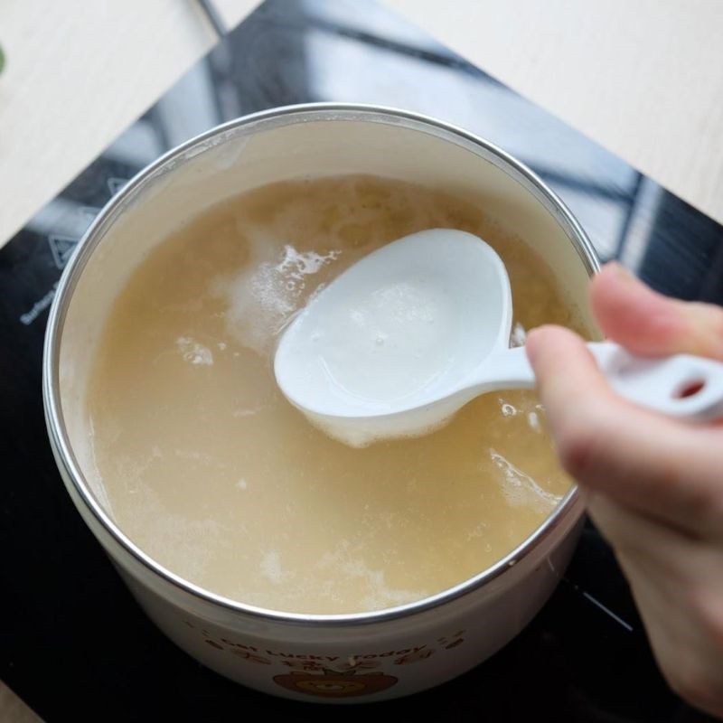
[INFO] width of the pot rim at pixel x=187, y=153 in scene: 178mm.
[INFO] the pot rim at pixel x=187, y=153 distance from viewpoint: 531mm.
